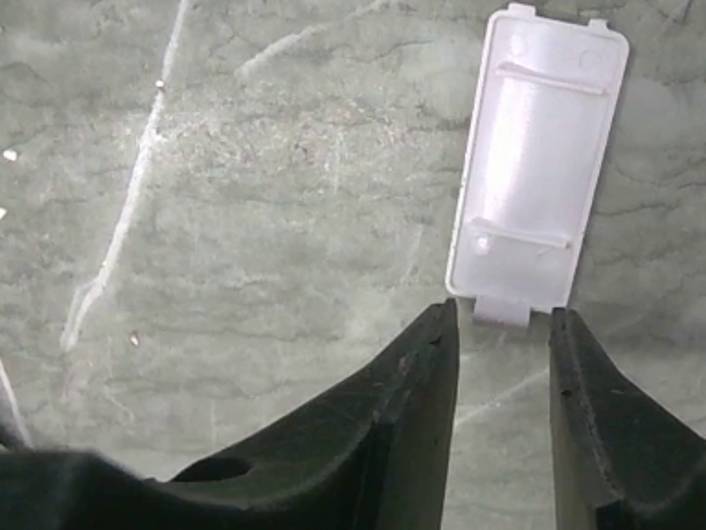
Does point (684, 37) sit beyond the 8 cm mark from the camera?
A) Yes
B) No
-> A) Yes
From where the camera stands, is point (190, 350) or point (142, 494) closer?
A) point (190, 350)
B) point (142, 494)
-> B) point (142, 494)
Point (335, 19) is how far from the camera?
A) 21.4 cm
B) 9.0 cm
C) 33.1 cm
D) 13.9 cm
-> D) 13.9 cm
